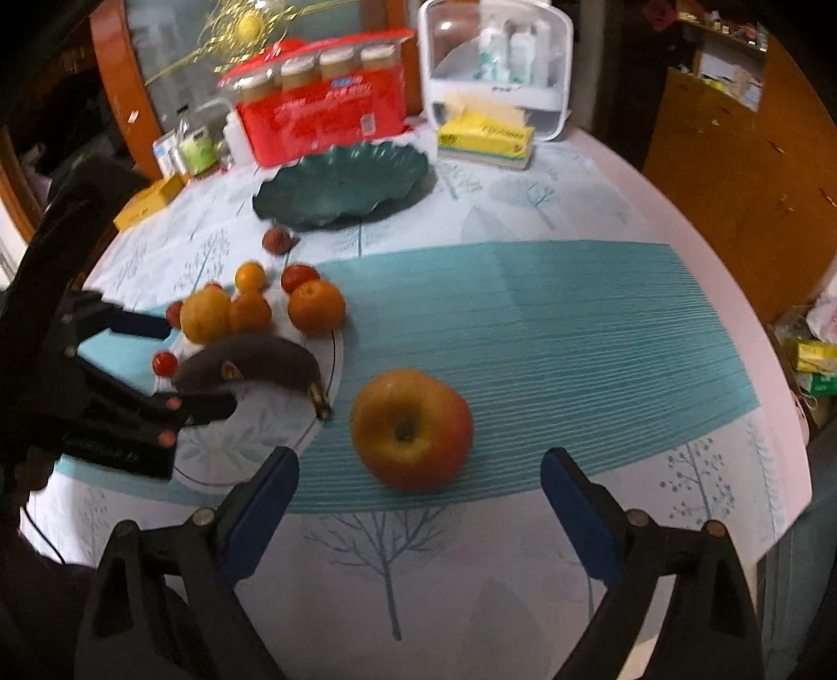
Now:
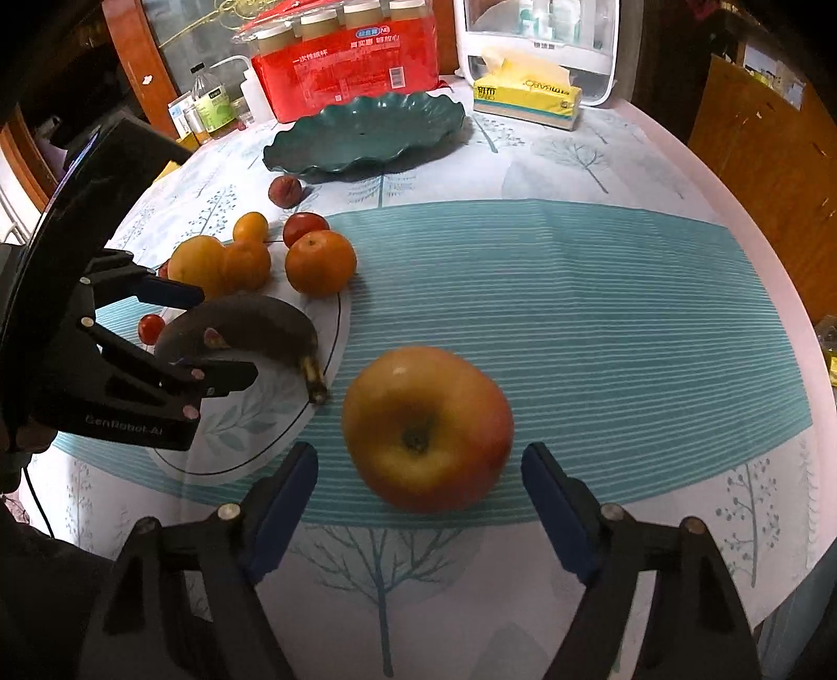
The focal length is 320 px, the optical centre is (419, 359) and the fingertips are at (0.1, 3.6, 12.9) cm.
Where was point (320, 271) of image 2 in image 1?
[317, 314]
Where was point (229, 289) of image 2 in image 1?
[237, 331]
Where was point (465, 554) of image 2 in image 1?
[450, 526]
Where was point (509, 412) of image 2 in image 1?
[470, 414]
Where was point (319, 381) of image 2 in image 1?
[324, 402]
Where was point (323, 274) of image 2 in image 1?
[319, 317]
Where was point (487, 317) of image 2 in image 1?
[454, 345]
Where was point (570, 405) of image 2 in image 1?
[523, 407]
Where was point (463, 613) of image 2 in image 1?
[453, 574]
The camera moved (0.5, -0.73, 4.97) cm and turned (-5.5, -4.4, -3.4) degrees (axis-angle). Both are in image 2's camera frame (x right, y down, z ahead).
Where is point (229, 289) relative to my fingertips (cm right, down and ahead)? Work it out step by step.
Match in image 1: (237, 331)
Lens distortion: too large to triangulate
Depth ≈ 20.3 cm
Right of the camera ≈ -14.1 cm
Down from the camera ≈ -5.3 cm
From the fingertips = (right, down, depth) - fingertips = (-14.1, -5.3, 20.3) - (0.1, 3.6, 12.9) = (-14.2, -8.9, 7.4) cm
Would the fingertips close on that exact spot? no
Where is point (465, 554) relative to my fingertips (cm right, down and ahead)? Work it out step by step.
Match in image 1: (450, 526)
Lens distortion: too large to triangulate
Depth ≈ 12.8 cm
Right of the camera ≈ 2.1 cm
Down from the camera ≈ 9.1 cm
From the fingertips = (right, down, depth) - fingertips = (2.1, 9.1, 12.8) - (0.1, 3.6, 12.9) = (2.0, 5.5, -0.1) cm
Would the fingertips close on that exact spot? no
